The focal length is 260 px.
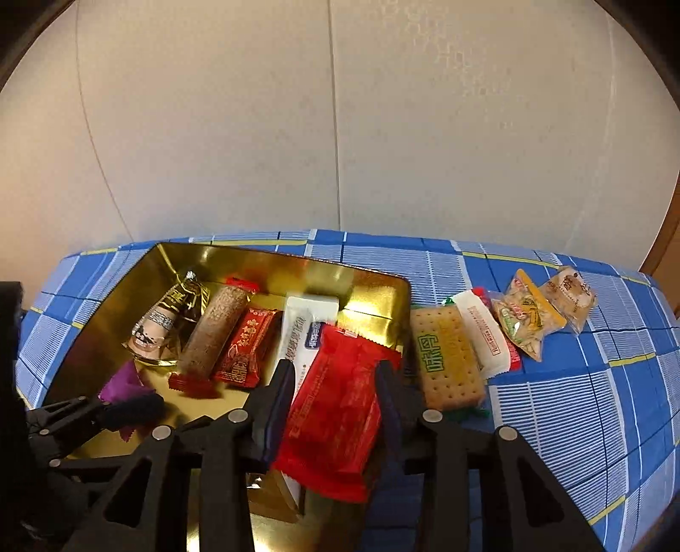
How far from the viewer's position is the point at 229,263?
0.771 feet

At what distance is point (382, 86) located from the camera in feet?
0.674

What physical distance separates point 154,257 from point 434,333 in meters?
0.295

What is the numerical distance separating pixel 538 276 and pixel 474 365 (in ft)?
0.607

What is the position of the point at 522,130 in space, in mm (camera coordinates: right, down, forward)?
(228, -201, 205)

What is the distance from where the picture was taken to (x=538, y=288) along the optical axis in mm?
227

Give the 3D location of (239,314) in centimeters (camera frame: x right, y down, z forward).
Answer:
(-8.2, 1.6, 21.6)

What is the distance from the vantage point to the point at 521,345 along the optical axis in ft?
0.564

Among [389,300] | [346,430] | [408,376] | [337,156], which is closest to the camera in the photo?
[346,430]

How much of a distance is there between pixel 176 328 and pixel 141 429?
9.9cm

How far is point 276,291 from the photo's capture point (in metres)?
0.240

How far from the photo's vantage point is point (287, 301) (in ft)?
0.717

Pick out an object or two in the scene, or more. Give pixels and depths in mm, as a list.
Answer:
- gold tin (374, 289): 202 mm
- white-and-red packet (485, 335): 188 mm
- red packet (335, 407): 147 mm
- yellow cracker packet (446, 361): 173 mm

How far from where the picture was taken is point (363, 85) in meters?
0.207

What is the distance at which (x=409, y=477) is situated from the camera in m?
0.136

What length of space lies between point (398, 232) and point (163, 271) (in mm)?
304

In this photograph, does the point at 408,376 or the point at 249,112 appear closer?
the point at 408,376

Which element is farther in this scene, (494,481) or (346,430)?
(346,430)
